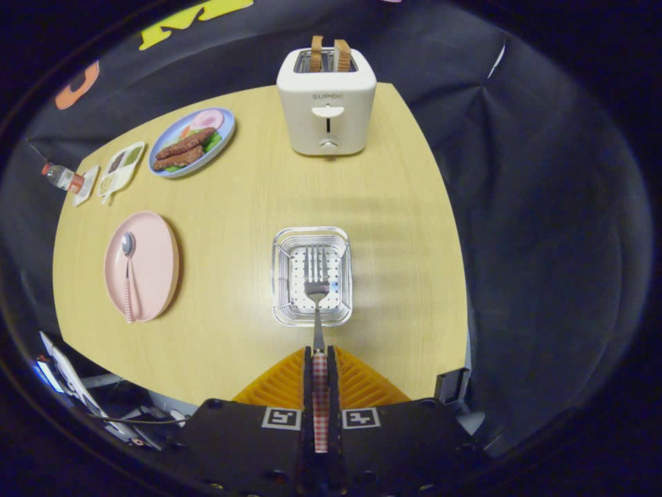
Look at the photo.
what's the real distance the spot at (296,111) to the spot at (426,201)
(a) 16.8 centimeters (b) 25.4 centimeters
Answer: (b) 25.4 centimeters
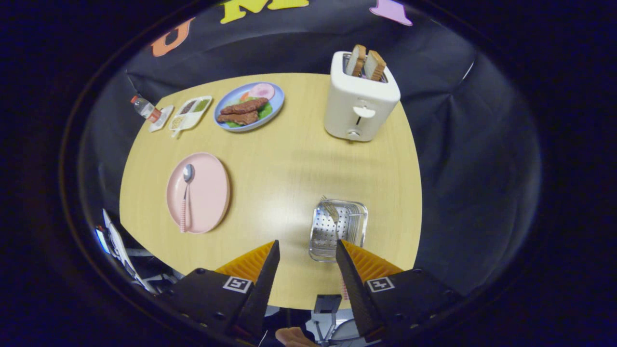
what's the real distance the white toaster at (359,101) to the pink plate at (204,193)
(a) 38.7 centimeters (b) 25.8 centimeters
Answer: (a) 38.7 centimeters
